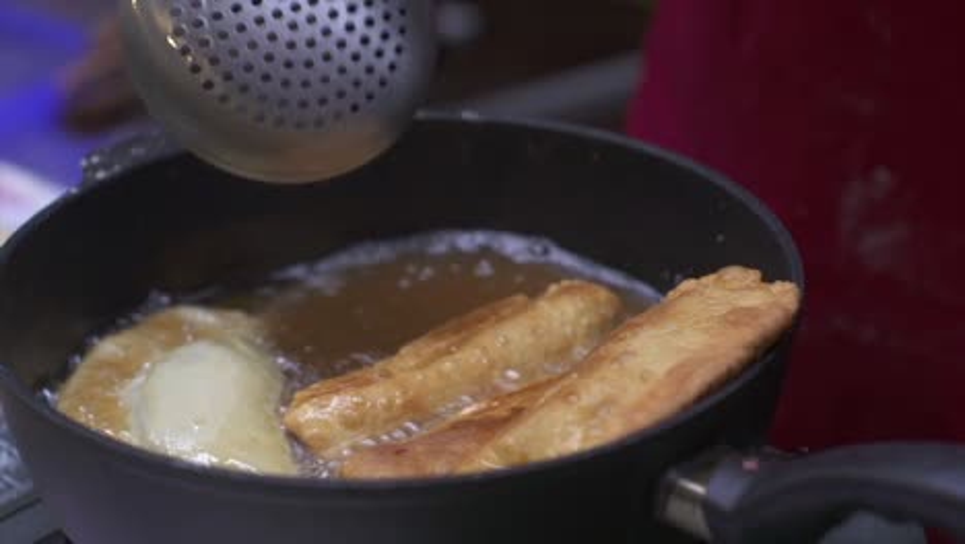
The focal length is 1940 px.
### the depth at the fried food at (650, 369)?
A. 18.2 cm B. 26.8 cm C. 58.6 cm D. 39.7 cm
C

